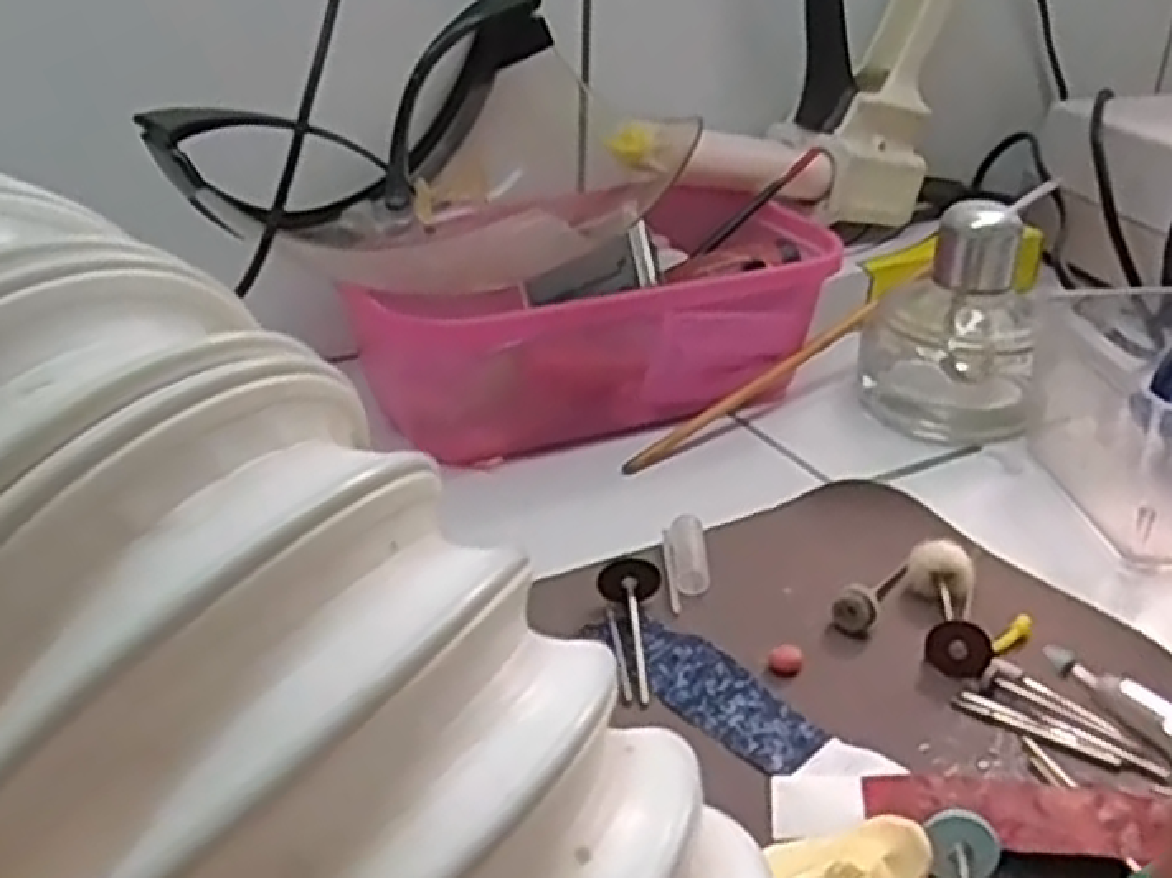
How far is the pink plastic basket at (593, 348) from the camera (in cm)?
46.7
